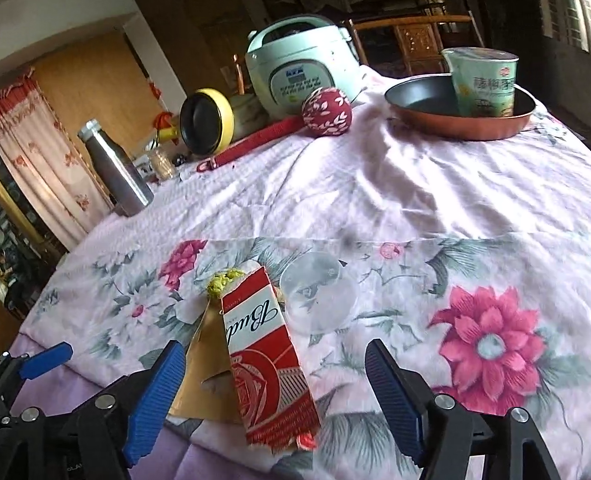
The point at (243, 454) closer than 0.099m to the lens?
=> no
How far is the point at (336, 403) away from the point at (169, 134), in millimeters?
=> 668
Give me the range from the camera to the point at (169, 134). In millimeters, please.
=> 610
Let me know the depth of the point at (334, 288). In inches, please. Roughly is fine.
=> 8
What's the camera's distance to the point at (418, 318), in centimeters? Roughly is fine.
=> 17
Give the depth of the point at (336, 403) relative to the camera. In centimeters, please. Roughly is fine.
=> 14
